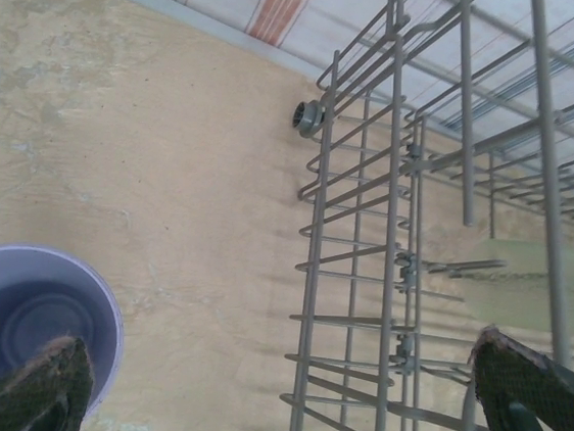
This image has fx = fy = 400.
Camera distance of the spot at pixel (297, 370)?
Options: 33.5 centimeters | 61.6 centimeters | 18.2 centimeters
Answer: 33.5 centimeters
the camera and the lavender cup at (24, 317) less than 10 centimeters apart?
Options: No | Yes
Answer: No
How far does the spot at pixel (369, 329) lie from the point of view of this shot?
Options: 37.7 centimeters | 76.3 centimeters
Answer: 37.7 centimeters
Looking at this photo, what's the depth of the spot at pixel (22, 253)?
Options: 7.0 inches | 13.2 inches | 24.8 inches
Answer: 7.0 inches
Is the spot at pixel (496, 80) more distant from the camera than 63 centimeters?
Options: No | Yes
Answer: No
